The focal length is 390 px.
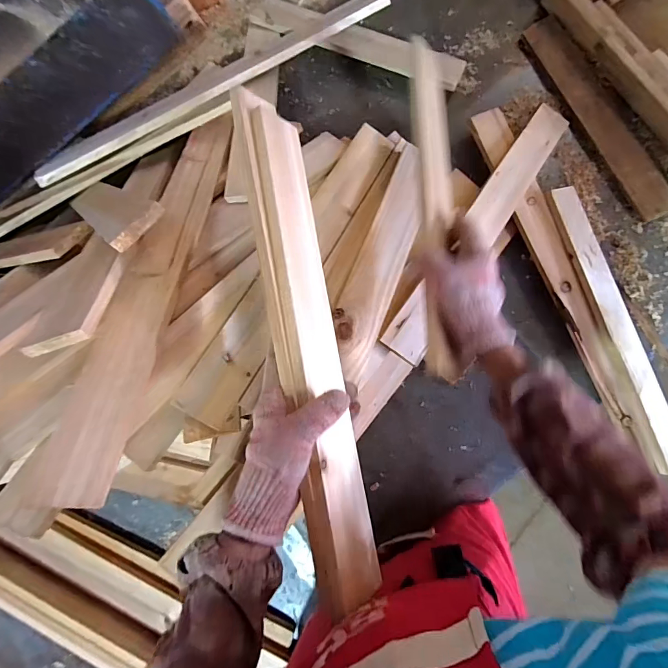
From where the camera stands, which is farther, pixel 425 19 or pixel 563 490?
pixel 425 19

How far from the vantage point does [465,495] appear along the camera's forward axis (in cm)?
63.4

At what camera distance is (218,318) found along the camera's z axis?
1.596 ft

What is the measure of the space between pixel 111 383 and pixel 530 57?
0.799 m

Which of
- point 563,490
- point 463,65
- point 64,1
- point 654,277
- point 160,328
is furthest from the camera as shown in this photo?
point 463,65

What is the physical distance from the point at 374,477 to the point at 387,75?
27.61 inches

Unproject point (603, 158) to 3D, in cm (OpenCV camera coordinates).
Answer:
(44.9, -29.3, 58.5)

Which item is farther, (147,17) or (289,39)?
(289,39)

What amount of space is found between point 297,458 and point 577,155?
65.1cm

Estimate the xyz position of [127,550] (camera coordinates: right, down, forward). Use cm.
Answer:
(-34.9, 36.6, 75.8)

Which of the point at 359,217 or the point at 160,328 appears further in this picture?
the point at 359,217

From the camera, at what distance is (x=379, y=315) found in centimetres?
52.0

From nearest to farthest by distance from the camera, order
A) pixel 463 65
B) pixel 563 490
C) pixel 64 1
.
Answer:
pixel 563 490, pixel 64 1, pixel 463 65

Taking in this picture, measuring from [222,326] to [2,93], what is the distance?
0.423 meters

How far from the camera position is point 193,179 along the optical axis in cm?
54.5

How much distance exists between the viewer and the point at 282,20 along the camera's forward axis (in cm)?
66.7

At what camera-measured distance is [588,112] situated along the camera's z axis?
57.5 centimetres

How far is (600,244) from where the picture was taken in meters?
0.589

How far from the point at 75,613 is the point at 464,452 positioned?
70.8cm

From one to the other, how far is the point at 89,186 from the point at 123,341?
404mm

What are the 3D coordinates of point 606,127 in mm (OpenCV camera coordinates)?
(448, -339, 570)

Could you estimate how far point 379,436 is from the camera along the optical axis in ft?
2.202

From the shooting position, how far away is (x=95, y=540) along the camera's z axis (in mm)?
759
